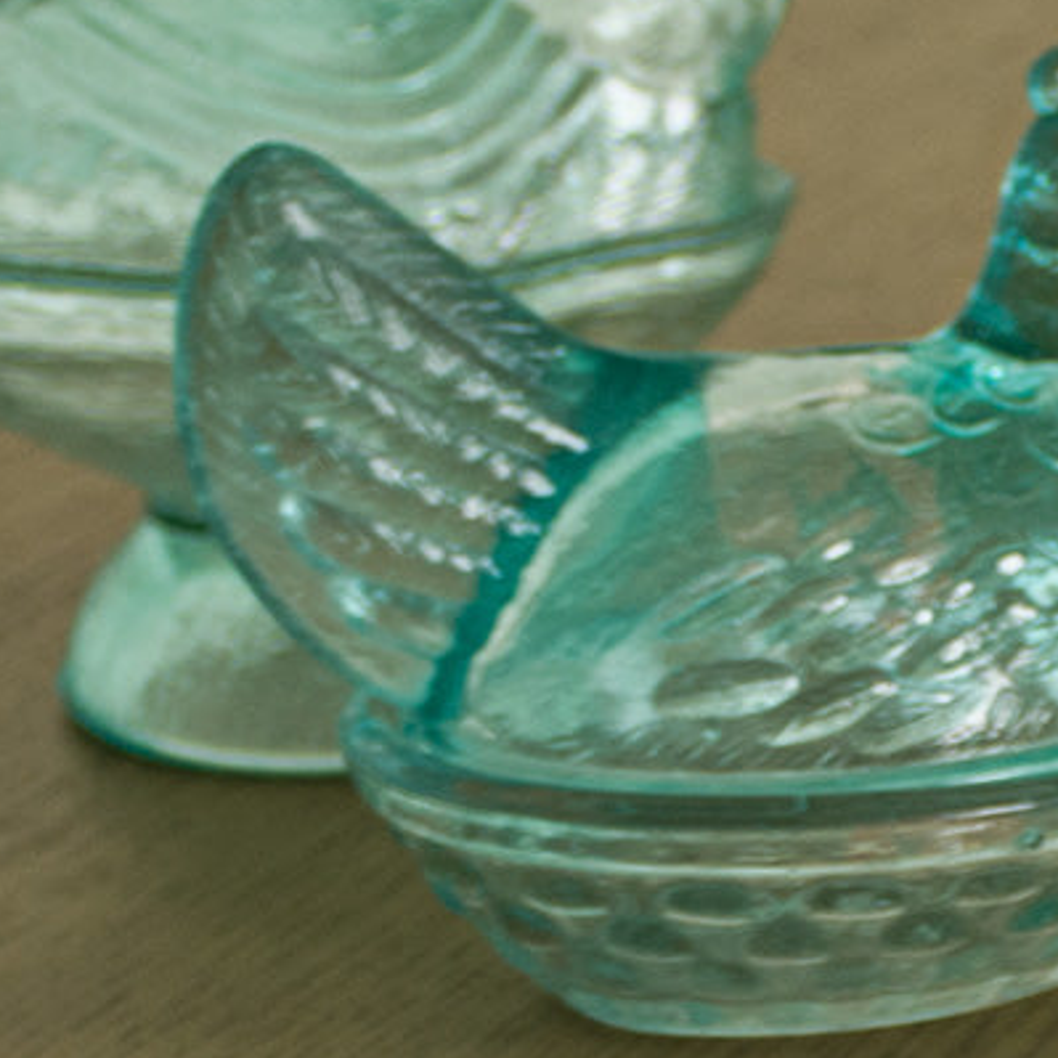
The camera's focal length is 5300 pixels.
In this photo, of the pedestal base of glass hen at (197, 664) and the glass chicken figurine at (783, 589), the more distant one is the pedestal base of glass hen.
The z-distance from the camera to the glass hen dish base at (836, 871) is 60.4 centimetres.
